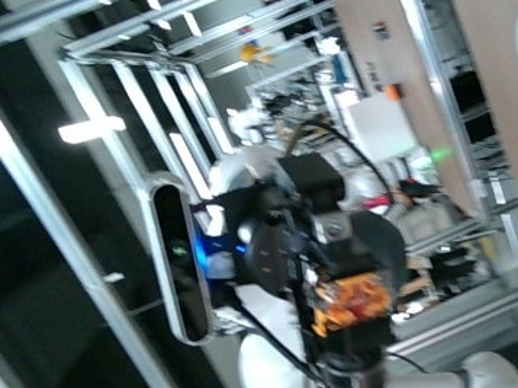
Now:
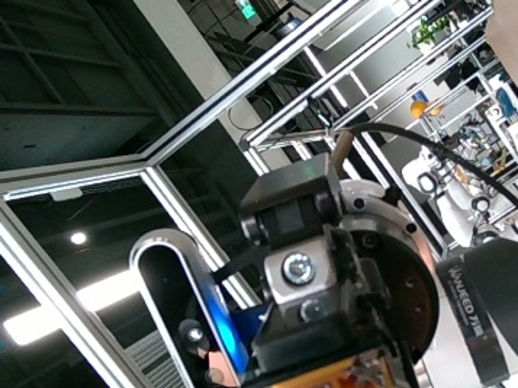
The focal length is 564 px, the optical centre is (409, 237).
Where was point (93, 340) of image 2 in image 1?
out of view
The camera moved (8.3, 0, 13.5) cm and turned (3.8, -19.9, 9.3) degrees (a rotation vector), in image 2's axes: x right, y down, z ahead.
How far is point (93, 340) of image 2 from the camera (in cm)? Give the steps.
Match in image 1: out of view, so can't triangulate
Depth ≈ 98.0 cm
